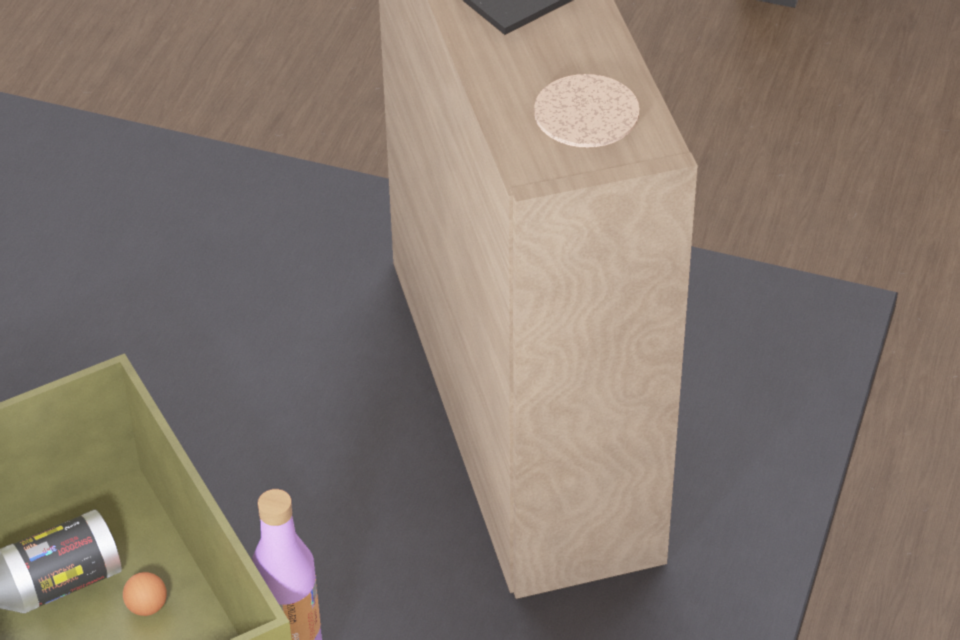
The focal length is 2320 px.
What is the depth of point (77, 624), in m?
2.306
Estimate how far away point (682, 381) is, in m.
2.524
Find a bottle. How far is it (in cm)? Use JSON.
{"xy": [287, 566], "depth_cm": 215.5}
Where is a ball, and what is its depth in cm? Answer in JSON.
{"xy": [144, 594], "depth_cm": 228.4}
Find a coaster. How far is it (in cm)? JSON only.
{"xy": [586, 110], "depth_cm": 199.9}
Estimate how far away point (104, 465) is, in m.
2.413
